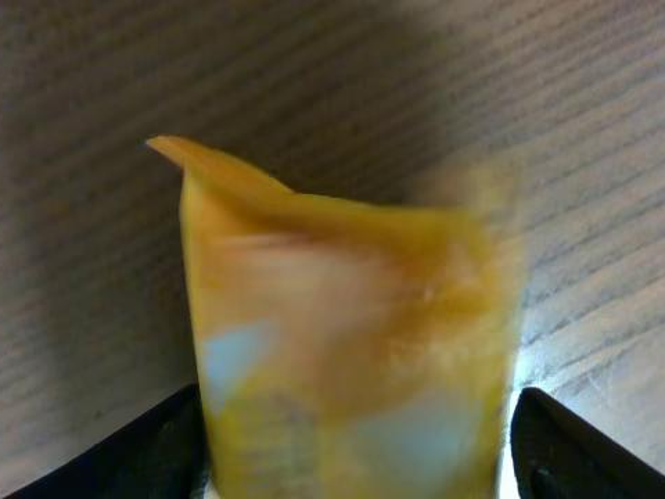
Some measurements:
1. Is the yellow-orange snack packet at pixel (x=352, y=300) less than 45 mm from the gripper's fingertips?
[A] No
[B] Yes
[B]
